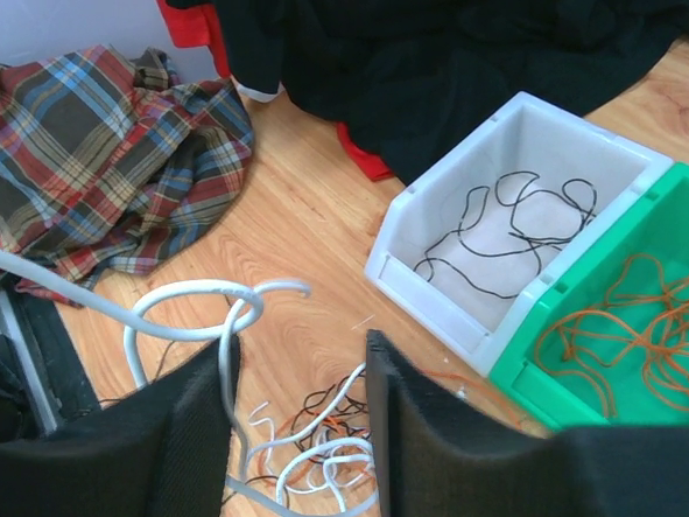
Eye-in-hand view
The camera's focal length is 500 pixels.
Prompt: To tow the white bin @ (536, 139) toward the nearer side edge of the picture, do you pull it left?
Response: no

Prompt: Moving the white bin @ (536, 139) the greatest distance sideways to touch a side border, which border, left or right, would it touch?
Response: left

